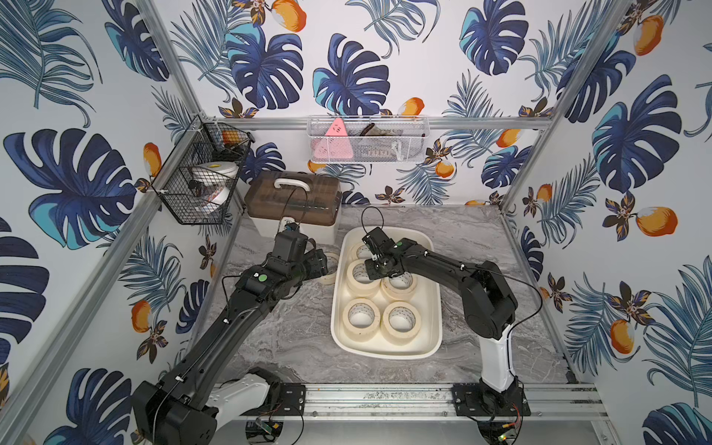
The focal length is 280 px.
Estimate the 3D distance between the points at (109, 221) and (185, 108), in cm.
47.4
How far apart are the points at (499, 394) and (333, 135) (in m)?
0.86
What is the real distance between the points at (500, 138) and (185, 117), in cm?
108.5
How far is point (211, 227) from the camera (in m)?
1.05
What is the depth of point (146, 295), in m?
0.72
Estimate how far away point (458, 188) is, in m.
1.19
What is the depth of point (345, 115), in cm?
94.6
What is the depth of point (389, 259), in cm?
69.5
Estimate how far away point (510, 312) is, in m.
0.55
